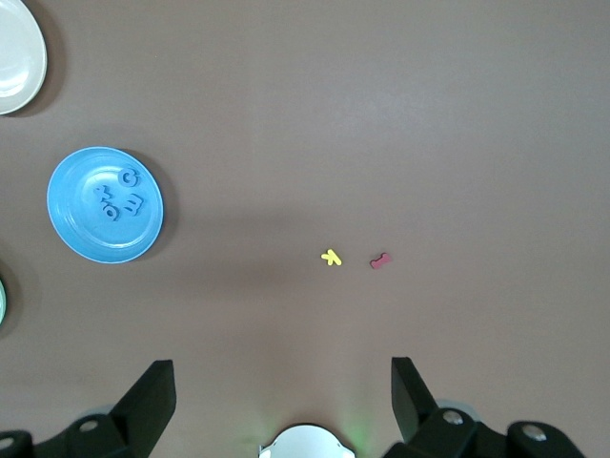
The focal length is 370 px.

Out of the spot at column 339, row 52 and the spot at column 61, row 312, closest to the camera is the spot at column 339, row 52.
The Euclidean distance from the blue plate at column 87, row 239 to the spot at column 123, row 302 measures 0.133m.
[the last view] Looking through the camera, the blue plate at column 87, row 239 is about 0.640m away.
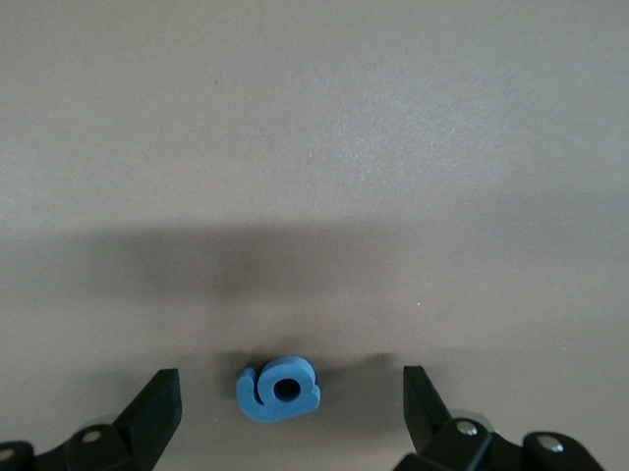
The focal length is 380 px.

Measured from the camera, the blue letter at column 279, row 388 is 0.159m away.
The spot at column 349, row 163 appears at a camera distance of 0.154m.
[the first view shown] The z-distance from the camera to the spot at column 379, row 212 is 0.630m.
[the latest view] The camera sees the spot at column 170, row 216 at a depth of 0.155m.
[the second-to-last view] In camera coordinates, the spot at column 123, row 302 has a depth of 0.678m.
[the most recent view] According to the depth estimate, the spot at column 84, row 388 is 0.162m from the camera.
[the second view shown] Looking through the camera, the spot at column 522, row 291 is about 0.159m away.
